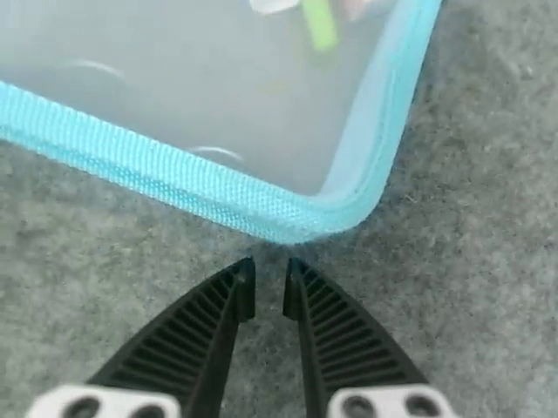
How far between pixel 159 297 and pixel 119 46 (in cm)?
8.6

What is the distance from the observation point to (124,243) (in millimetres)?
130

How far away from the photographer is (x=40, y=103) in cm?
9.8

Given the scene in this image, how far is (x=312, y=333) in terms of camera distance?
10.1cm

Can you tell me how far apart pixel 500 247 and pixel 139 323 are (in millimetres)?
134

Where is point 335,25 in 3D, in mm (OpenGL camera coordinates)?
(18, 69, -147)

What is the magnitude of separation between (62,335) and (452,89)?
16.3cm

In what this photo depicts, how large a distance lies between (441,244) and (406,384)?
0.076 m

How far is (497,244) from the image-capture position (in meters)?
0.151

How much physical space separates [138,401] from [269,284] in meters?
0.071

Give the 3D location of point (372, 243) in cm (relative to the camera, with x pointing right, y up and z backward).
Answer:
(3.1, -1.2, -14.3)

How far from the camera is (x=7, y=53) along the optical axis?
128mm

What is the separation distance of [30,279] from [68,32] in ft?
0.271

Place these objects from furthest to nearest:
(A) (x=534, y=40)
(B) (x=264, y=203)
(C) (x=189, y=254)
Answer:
(A) (x=534, y=40)
(C) (x=189, y=254)
(B) (x=264, y=203)

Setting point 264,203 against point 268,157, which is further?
point 268,157

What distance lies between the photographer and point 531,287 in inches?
6.00

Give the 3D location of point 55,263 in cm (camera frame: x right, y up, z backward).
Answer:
(-7.4, -1.7, -12.7)

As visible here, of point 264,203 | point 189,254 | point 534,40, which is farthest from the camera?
point 534,40

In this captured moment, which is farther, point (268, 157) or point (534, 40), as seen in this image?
point (534, 40)

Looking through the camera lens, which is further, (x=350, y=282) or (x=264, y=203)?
(x=350, y=282)

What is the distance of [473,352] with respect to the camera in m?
0.147

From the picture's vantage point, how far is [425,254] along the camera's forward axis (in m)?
0.146

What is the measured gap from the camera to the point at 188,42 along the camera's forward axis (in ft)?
0.453
